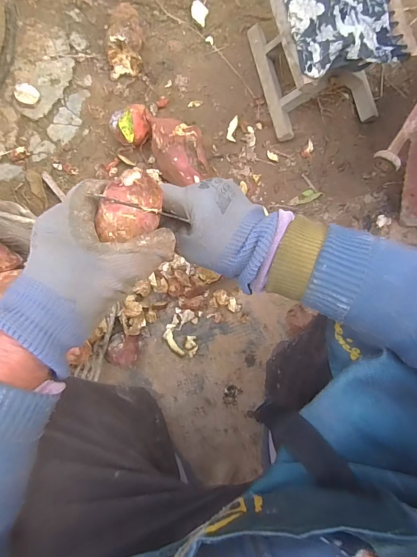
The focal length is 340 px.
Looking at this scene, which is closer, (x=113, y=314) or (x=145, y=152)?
(x=113, y=314)

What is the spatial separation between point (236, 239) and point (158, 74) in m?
0.699

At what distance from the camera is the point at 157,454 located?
20.15 inches

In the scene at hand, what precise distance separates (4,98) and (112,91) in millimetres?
232

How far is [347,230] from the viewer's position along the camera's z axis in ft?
0.932

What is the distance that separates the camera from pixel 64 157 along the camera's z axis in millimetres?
763

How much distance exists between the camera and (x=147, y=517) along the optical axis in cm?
32.1

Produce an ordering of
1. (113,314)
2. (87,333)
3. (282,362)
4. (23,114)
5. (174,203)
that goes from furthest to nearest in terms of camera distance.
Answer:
(23,114), (113,314), (282,362), (174,203), (87,333)

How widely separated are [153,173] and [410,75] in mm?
624

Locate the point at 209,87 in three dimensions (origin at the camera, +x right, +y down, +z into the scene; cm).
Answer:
(0.3, -44.6, 80.3)

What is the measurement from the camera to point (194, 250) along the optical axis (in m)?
0.285

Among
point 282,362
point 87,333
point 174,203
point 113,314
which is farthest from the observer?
point 113,314

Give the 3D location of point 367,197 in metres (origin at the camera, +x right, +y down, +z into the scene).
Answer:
(0.350, -0.177, 0.754)

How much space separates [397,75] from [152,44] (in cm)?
57.0

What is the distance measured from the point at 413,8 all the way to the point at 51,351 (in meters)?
1.056

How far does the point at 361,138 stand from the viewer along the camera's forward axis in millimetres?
763

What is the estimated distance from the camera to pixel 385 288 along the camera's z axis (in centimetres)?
25.5

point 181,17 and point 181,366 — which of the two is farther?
point 181,17

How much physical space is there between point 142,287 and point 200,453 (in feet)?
1.100

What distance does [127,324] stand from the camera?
682 mm

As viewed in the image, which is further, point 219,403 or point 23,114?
point 23,114

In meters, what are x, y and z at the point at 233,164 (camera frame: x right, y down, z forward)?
(0.056, -0.252, 0.762)

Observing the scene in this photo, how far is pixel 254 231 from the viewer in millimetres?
282
